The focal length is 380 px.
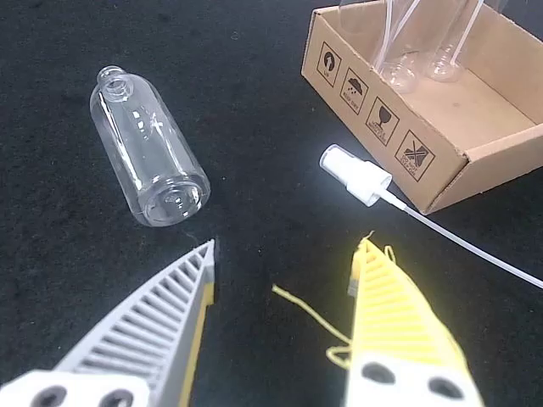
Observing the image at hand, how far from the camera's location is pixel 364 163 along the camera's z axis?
0.776 ft

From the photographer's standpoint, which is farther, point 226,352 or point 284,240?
point 284,240

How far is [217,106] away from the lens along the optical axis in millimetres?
284

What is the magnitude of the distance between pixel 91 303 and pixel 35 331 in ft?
0.085

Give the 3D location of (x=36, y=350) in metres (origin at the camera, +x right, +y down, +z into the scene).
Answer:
(-0.100, 0.067, 0.172)

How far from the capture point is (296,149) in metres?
0.265

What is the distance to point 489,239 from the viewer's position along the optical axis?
0.232m

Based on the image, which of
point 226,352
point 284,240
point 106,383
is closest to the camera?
point 106,383

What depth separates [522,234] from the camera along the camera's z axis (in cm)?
23.7

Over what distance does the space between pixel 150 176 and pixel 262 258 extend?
0.240 ft

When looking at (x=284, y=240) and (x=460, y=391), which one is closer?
(x=460, y=391)

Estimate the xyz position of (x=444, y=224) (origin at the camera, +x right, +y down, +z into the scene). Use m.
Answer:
(0.111, 0.015, 0.236)

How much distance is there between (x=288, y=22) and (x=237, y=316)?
0.288 meters

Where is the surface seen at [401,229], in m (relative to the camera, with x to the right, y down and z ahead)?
(0.084, 0.018, 0.231)

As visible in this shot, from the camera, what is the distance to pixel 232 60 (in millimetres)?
320

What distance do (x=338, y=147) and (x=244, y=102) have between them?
8.4 cm

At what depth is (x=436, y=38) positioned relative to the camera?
31.6cm

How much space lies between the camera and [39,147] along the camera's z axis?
243mm

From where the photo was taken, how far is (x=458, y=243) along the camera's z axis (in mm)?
228

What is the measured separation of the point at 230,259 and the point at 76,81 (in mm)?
184

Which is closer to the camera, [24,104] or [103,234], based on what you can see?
[103,234]

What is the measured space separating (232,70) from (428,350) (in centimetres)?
27.2

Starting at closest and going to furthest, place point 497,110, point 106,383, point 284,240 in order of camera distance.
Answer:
point 106,383, point 284,240, point 497,110
